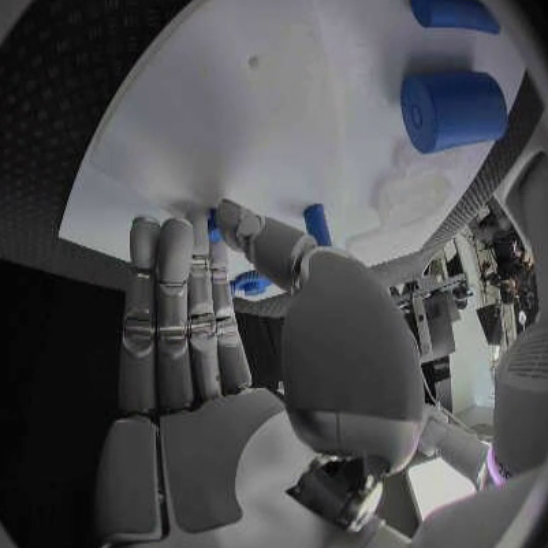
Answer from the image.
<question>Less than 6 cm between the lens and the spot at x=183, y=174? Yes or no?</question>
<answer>no</answer>
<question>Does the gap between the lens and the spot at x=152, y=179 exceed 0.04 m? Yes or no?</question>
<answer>yes</answer>
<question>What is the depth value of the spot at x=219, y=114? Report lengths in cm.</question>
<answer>about 7.5 cm</answer>
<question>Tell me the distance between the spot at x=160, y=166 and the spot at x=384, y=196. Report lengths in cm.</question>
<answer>about 18.4 cm</answer>
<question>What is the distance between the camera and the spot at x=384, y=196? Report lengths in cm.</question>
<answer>about 15.4 cm</answer>
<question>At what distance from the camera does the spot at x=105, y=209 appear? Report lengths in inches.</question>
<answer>about 3.8 in</answer>
